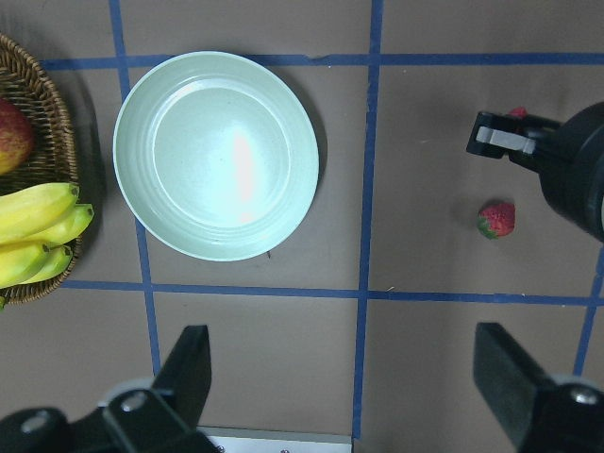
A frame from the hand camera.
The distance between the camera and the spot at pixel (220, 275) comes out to 0.477 m.
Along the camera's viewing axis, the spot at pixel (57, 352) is 0.526 m out.
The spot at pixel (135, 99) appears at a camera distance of 0.403 m.
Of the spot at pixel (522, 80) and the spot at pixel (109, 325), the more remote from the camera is the spot at pixel (109, 325).
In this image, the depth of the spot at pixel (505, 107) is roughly 0.402 m.
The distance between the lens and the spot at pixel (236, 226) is 0.449 m.
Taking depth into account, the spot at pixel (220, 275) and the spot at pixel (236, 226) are 0.063 m apart.
